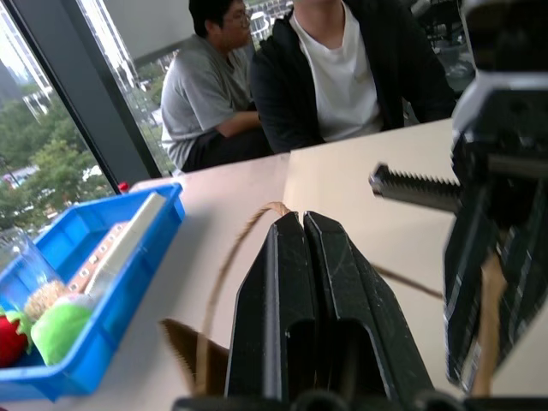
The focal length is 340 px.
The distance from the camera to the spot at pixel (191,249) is 511 mm.
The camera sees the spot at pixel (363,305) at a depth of 62 mm.
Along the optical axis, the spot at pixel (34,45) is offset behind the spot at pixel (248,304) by 1062 mm.
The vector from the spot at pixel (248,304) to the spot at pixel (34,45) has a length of 1441 mm.
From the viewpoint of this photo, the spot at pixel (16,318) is 400 mm away.
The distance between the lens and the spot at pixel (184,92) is 1145 mm.
